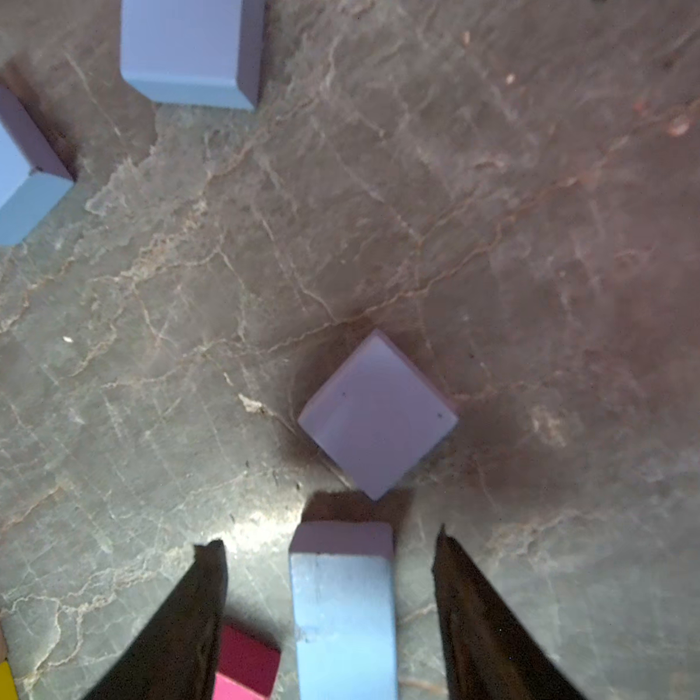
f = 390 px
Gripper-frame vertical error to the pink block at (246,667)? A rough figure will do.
Down by 5 centimetres.
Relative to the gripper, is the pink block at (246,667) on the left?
Yes.
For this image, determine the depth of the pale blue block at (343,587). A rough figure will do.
11 centimetres.
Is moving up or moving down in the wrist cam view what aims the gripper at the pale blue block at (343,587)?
Down.
